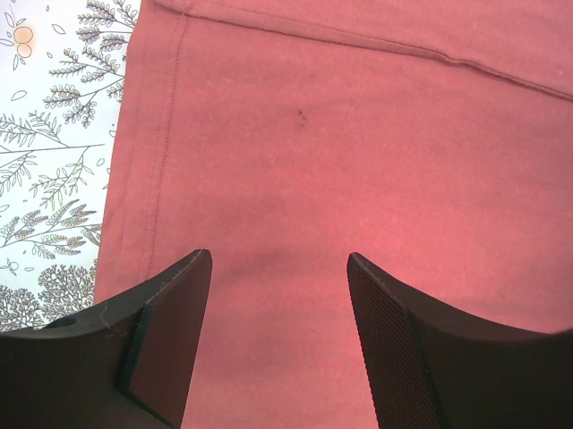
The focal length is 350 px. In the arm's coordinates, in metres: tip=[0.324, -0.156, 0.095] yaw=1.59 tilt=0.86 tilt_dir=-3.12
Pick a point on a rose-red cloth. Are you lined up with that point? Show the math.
Rose-red cloth: at (297, 134)
Spot straight below the gripper: (278, 243)
Gap right in the image ~ 0.011 m
Gap up in the image ~ 0.069 m
Image right, in the arm's axes = (cos(yaw), sin(yaw)) = (cos(1.59), sin(1.59)) = (-0.019, 1.000)
Image up, in the arm's axes = (-sin(yaw), cos(yaw)) = (-1.000, -0.019)
Move = gap right * image right + gap up * image up = 0.011 * (-0.019, 1.000) + 0.069 * (-1.000, -0.019) = (-0.069, 0.010) m
Target = tip + move = (0.324, -0.156) + (-0.069, 0.010) = (0.255, -0.146) m
Distance to move = sqrt((-0.069)**2 + 0.010**2) = 0.070 m
Lined up (within 0.02 m)? 0.070 >= 0.02, so no
